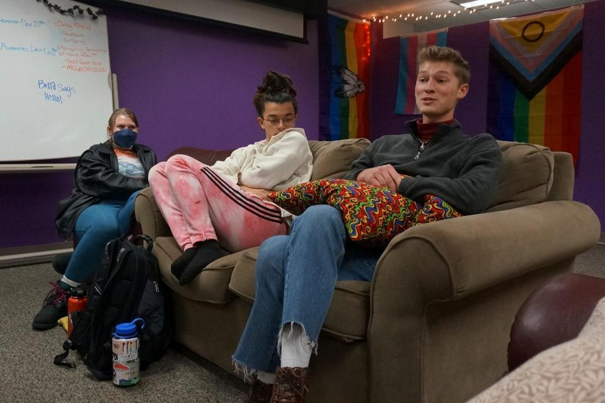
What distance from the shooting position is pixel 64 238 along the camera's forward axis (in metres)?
2.34

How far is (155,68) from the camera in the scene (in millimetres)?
3576

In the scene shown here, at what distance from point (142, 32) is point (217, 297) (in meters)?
2.73

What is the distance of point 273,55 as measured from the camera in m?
4.33

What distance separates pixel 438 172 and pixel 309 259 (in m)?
0.58

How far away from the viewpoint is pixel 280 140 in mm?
1862

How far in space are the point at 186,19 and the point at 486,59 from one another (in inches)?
102

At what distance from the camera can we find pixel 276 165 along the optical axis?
1.78 m

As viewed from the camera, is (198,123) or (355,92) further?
(355,92)

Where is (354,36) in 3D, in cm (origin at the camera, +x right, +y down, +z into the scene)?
(56, -178, 501)

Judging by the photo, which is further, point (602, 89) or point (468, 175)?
point (602, 89)

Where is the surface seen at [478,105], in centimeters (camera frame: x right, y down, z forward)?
(161, -88, 423)

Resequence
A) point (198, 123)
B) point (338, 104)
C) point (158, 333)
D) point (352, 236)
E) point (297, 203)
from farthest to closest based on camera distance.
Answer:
point (338, 104)
point (198, 123)
point (158, 333)
point (297, 203)
point (352, 236)

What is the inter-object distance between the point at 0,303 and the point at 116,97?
5.14 ft

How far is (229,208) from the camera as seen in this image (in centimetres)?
154

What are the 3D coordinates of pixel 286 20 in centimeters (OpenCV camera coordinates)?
(-14, -160, 411)

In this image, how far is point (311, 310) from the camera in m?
1.06

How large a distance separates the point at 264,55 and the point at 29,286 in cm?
273

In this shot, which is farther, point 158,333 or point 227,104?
point 227,104

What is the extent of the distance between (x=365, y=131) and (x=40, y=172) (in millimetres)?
3317

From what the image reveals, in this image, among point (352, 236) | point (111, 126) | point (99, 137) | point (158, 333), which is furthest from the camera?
point (99, 137)

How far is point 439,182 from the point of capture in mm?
1292

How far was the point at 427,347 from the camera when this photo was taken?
1.02 m
